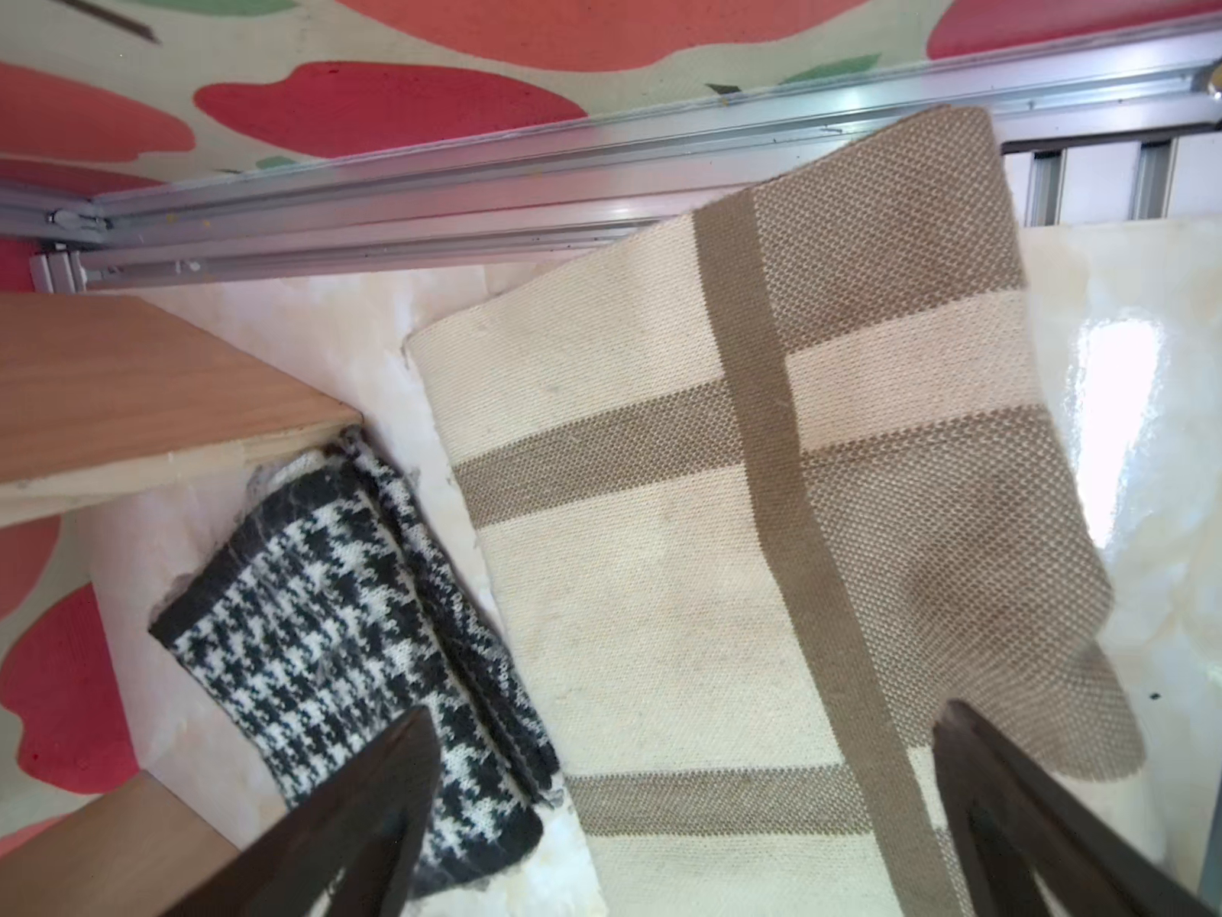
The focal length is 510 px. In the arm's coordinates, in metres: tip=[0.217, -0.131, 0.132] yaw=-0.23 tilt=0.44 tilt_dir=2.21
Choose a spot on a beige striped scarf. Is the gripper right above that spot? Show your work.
Beige striped scarf: at (657, 594)
Where the gripper would land: (771, 548)
Error right in the image ≈ -0.046 m
Error up in the image ≈ -0.025 m
Image right, in the arm's axes = (cos(yaw), sin(yaw)) = (cos(-0.23), sin(-0.23)) = (0.974, -0.228)
Image up, in the arm's axes = (-sin(yaw), cos(yaw)) = (0.228, 0.974)
Move = error right × image right + error up × image up = -0.046 × (0.974, -0.228) + (-0.025) × (0.228, 0.974) = (-0.051, -0.014) m
Target = tip + move = (0.217, -0.131) + (-0.051, -0.014) = (0.166, -0.145) m
Length of the move = √((-0.051)² + (-0.014)²) = 0.053 m
Lined up (within 0.02 m)? 0.053 ≥ 0.02, so no
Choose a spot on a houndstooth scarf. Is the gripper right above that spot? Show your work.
Houndstooth scarf: at (324, 618)
Where the gripper would land: (771, 548)
Error right in the image ≈ -0.218 m
Error up in the image ≈ -0.057 m
Image right, in the arm's axes = (cos(yaw), sin(yaw)) = (cos(-0.23), sin(-0.23)) = (0.974, -0.228)
Image up, in the arm's axes = (-sin(yaw), cos(yaw)) = (0.228, 0.974)
Move = error right × image right + error up × image up = -0.218 × (0.974, -0.228) + (-0.057) × (0.228, 0.974) = (-0.225, -0.006) m
Target = tip + move = (0.217, -0.131) + (-0.225, -0.006) = (-0.008, -0.137) m
Length of the move = √((-0.225)² + (-0.006)²) = 0.225 m
Lined up (within 0.02 m)? 0.225 ≥ 0.02, so no
